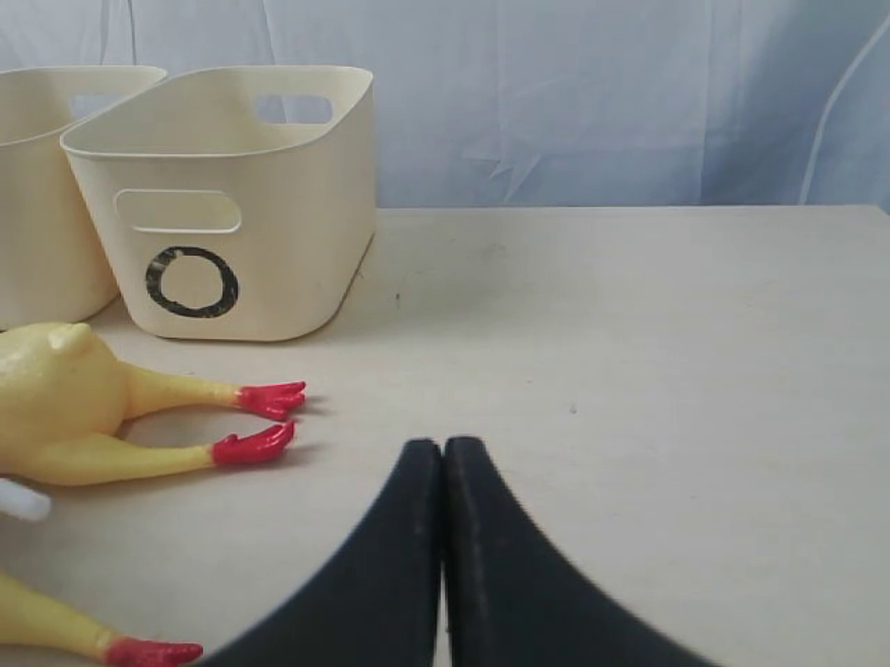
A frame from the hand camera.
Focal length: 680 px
[request] Teleop check — nudging the hand 10 centimetres forward, would it still be short of the chicken seen at x=70, y=395?
[reply] Yes
